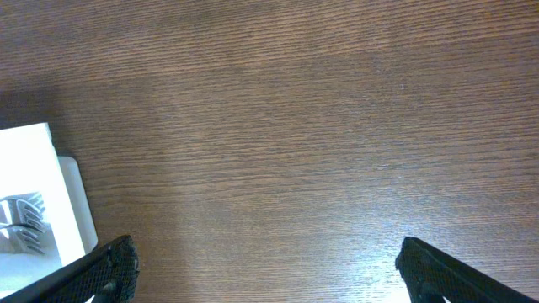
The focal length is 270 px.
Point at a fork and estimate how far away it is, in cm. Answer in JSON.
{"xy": [19, 211], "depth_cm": 23.0}
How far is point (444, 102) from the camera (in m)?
0.20
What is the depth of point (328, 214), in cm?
22.2
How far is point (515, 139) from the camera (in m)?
0.20
